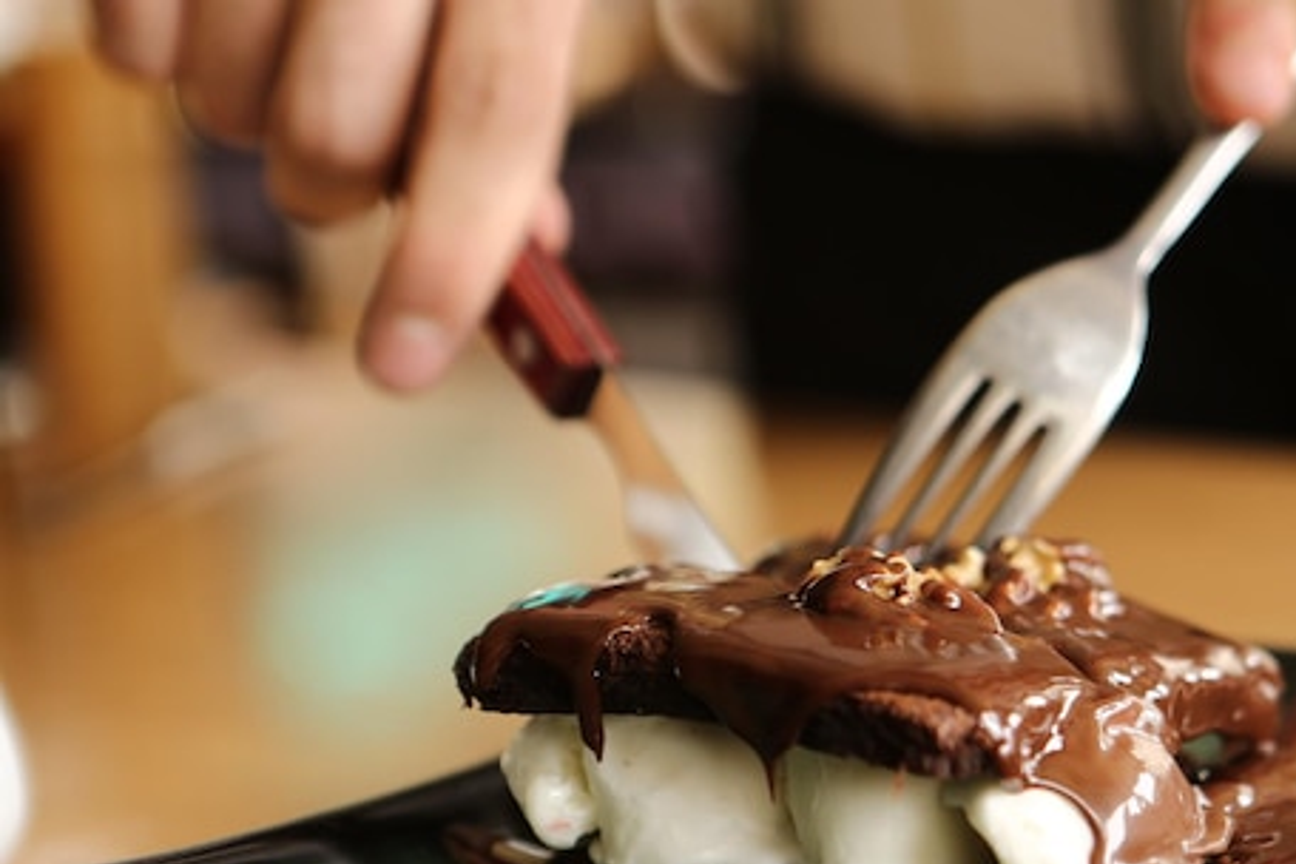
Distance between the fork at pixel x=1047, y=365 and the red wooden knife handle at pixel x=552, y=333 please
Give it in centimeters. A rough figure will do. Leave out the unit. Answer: 8
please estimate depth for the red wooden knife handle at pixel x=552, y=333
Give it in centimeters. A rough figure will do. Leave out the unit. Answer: 46
